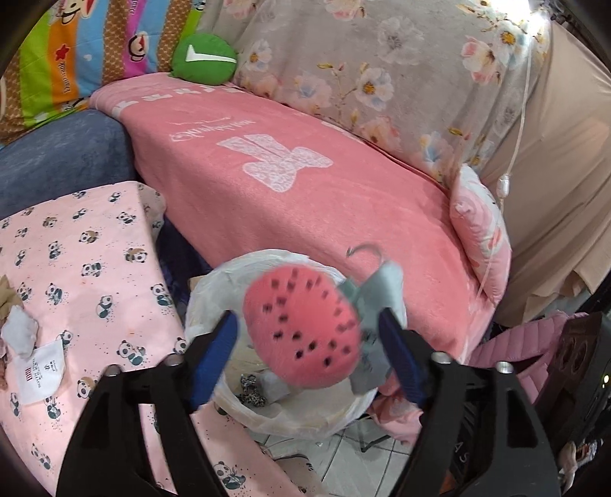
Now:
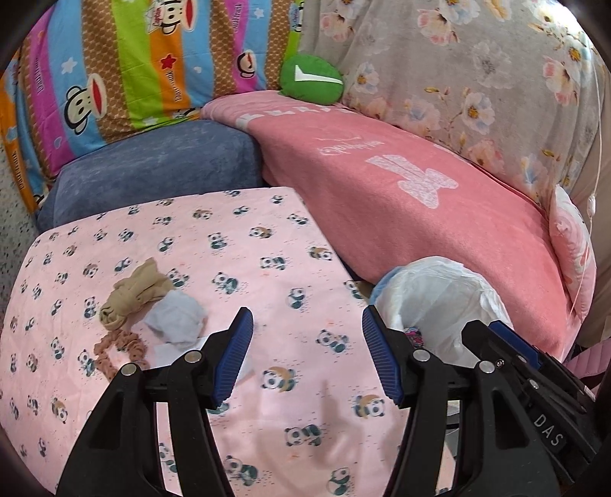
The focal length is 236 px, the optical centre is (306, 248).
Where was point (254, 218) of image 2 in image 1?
[88, 221]
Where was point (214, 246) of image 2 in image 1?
[51, 255]
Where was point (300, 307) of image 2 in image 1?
[107, 316]
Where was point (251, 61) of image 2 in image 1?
[143, 43]
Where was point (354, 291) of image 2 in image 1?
[160, 297]
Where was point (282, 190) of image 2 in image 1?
[124, 186]
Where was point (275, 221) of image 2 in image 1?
[105, 222]
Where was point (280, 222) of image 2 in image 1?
[108, 223]
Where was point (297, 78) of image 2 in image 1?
[188, 59]
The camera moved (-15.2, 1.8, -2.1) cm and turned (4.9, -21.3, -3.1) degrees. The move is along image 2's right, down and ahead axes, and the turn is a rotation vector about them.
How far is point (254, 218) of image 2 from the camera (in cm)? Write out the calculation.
Match in image 1: (88, 221)
Lens distortion: too large to triangulate
Depth by eye: about 40.0 cm
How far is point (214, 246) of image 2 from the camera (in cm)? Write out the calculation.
Match in image 1: (51, 255)
Lens distortion: too large to triangulate
Depth by eye: about 33.9 cm
